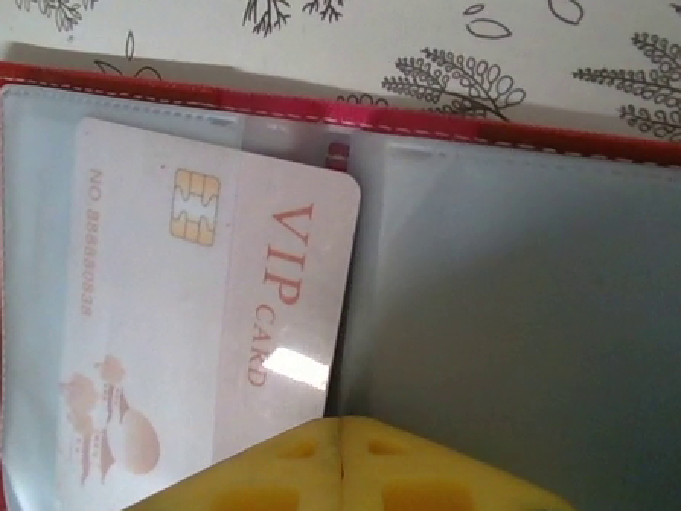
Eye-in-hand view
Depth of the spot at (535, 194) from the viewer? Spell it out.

Eight centimetres.

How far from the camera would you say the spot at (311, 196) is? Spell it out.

Nine centimetres.

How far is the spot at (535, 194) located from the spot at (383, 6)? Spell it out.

Four centimetres.

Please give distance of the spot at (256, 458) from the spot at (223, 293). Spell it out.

Three centimetres.

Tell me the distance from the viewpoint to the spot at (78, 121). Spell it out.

Eleven centimetres.

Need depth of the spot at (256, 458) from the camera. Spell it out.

Eight centimetres.

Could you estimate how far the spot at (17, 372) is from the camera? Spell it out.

Thirteen centimetres.

